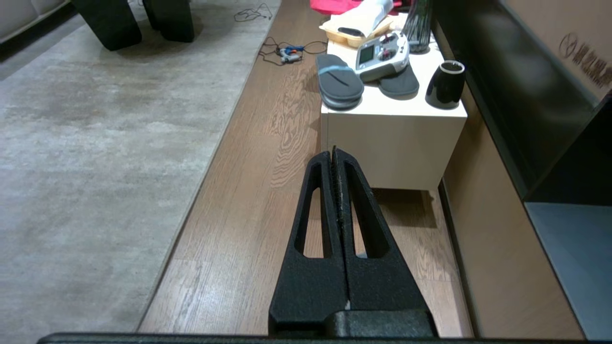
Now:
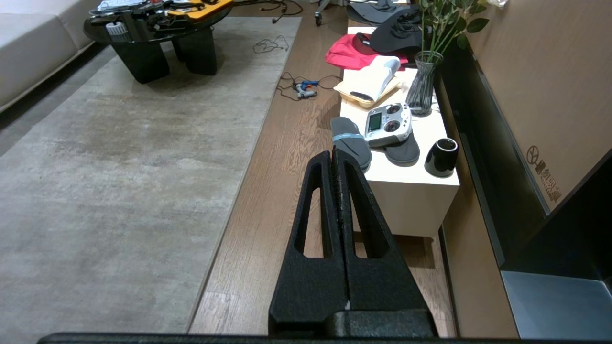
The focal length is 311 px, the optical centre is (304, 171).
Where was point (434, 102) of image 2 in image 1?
[432, 41]
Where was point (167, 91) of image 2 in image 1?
[139, 58]
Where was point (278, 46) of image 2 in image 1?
[260, 14]
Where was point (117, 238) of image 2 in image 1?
[72, 204]
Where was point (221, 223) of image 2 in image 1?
[193, 186]
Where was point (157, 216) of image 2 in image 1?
[120, 181]
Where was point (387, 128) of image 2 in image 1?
[381, 57]
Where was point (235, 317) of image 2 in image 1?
[207, 286]
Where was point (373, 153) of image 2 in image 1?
[365, 86]
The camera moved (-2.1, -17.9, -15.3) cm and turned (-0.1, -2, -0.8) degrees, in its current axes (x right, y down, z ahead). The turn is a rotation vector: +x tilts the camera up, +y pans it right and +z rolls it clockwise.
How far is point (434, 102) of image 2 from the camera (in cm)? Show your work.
Same point in image 1: (432, 41)
Lens distortion: small
Corrected for the turn = (432, 41) rotated by (0.1, 2, 0.8) degrees = (447, 40)
Parallax in y = 40 − 102 = -62 px
Pixels from centre = 40 − 171 = -131 px
Depth = (focal length × move down − pixels from centre × move ahead) ÷ parallax = (311 × (-17.9) − (-131) × (-15.3)) ÷ (-62) = (-5566.9 − 2004.3) ÷ (-62) = -7571.2 ÷ (-62) = 122.1 cm
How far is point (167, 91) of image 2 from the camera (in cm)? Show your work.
Same point in image 1: (139, 58)
Lens distortion: small
Corrected for the turn = (139, 58) rotated by (0.1, 2, 0.8) degrees = (154, 57)
Parallax in y = 57 − 91 = -34 px
Pixels from centre = 57 − 171 = -114 px
Depth = (focal length × move down − pixels from centre × move ahead) ÷ parallax = (311 × (-17.9) − (-114) × (-15.3)) ÷ (-34) = (-5566.9 − 1744.2) ÷ (-34) = -7311.1 ÷ (-34) = 215.0 cm
